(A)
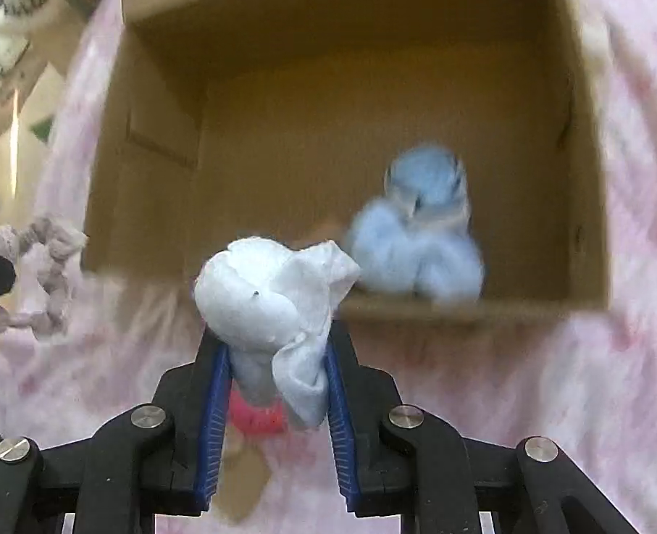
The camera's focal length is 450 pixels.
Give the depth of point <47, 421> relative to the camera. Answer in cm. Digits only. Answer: 30.4
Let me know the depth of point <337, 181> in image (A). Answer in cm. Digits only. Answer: 30.0
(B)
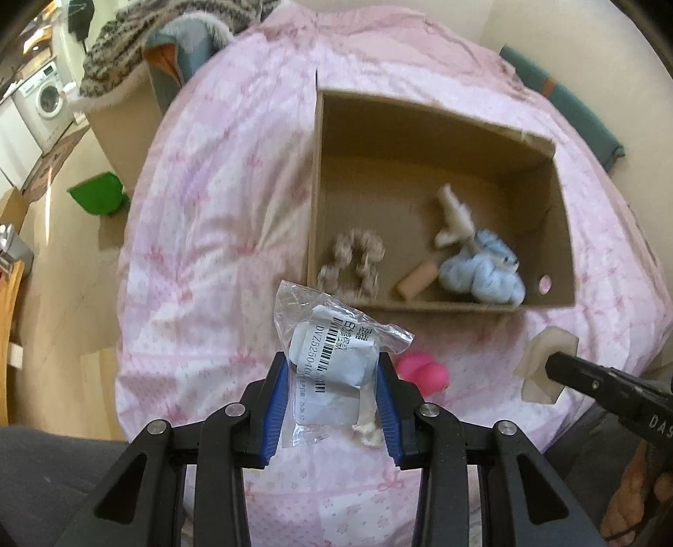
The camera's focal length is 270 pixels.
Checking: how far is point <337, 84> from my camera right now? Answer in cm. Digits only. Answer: 49.8
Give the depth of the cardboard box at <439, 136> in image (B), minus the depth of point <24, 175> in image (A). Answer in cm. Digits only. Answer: -117.1
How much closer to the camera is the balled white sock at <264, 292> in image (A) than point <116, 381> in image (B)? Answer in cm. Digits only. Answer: 7.7
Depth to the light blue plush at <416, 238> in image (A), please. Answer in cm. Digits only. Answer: 21.4
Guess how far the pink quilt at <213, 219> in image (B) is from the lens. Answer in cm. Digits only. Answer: 28.4
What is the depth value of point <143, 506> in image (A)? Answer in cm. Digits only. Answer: 6.7
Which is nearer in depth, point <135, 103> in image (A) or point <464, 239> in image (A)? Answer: point <464, 239> in image (A)
